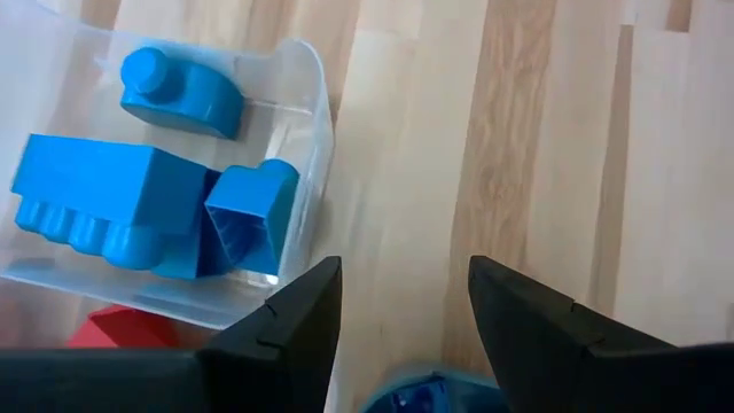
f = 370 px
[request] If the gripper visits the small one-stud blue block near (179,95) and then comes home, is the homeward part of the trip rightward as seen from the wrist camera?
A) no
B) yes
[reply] B
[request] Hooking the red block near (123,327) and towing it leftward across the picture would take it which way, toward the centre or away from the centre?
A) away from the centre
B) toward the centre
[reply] A
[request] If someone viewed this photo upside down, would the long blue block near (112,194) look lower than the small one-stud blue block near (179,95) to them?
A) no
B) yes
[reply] A
